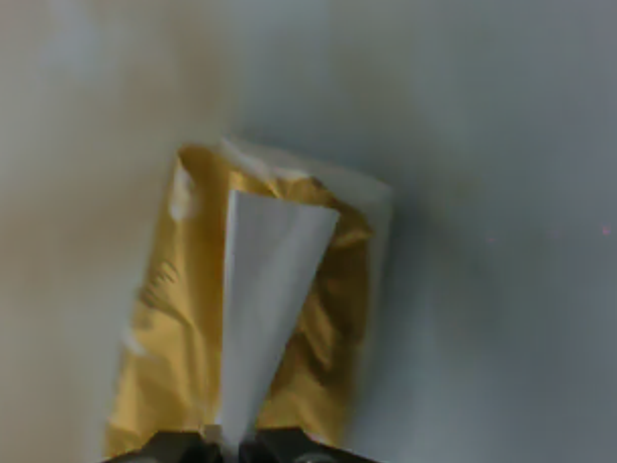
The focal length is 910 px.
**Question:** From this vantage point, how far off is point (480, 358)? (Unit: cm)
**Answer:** The camera is 40.8 cm from point (480, 358).

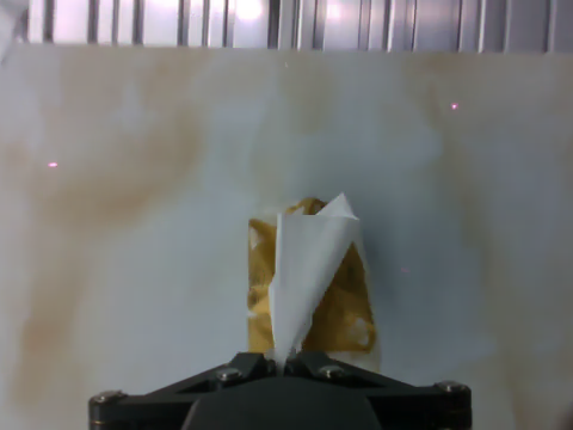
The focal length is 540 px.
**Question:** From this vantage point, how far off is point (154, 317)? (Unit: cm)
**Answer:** The camera is 48.1 cm from point (154, 317).

